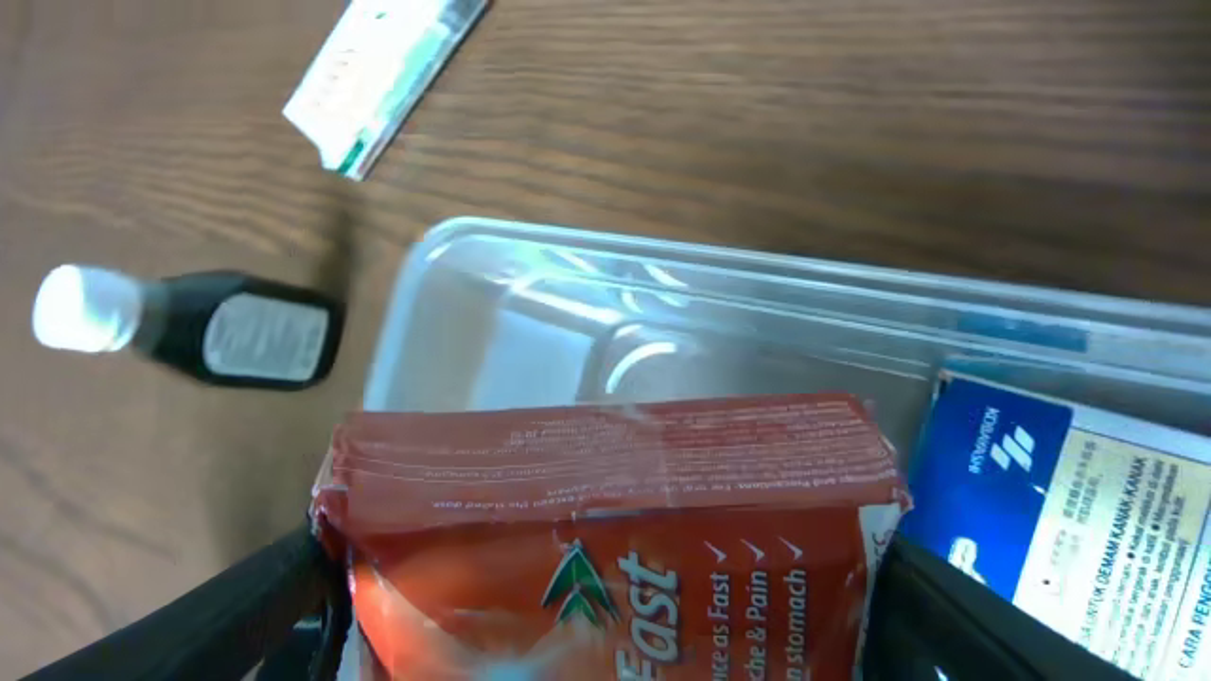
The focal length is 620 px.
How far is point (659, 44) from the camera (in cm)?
25.1
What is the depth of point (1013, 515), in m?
0.149
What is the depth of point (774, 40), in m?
0.228
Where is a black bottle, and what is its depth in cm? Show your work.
Pixel: (241, 330)
Endpoints: (176, 369), (198, 274)
Apparent size = √((198 − 176)² + (369 − 274)²) = 98 px
True size ≈ 4.1 cm
Depth = focal length × true size / apparent size = 620 × 4.1 / 98 = 25.9 cm
